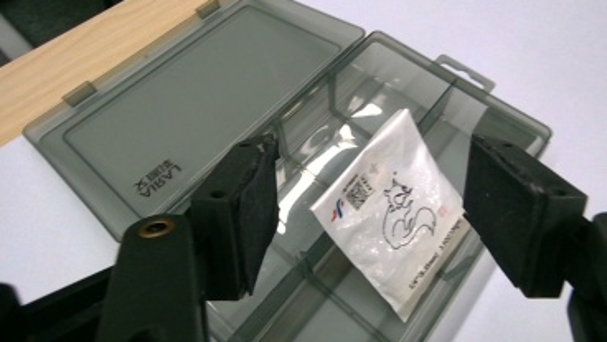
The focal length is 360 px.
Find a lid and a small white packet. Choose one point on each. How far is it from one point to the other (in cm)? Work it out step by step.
Lid: pixel (139, 133), depth ≈ 23.1 cm
Small white packet: pixel (386, 212), depth ≈ 18.5 cm
Difference across the image ≈ 16.2 cm
Depth difference = 23.1 − 18.5 = 4.6 cm
Total distance = √(difference across the image² + depth difference²) = √(16.2² + 4.6²) = 16.8 cm
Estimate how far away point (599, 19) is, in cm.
32.2
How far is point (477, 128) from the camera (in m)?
0.24
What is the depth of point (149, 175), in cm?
21.1
